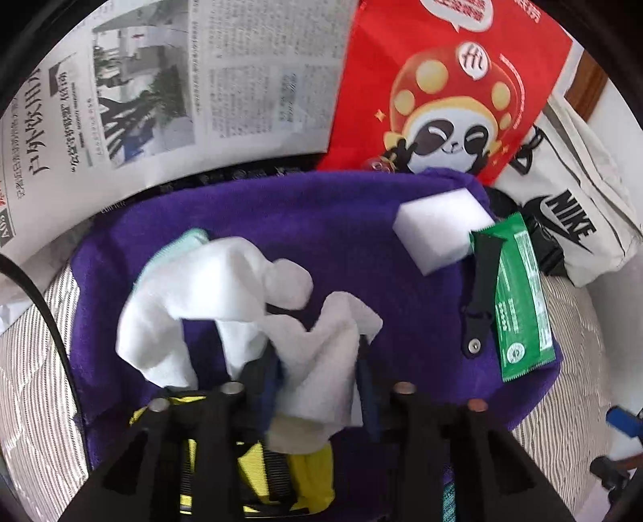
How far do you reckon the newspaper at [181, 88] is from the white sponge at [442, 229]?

193 mm

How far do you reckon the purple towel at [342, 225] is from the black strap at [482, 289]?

117 mm

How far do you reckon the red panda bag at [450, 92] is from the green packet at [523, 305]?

173 mm

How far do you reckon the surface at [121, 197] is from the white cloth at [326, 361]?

161 mm

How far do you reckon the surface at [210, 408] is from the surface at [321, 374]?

45 mm

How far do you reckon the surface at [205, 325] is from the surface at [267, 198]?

93 mm

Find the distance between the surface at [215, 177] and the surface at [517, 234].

229 mm

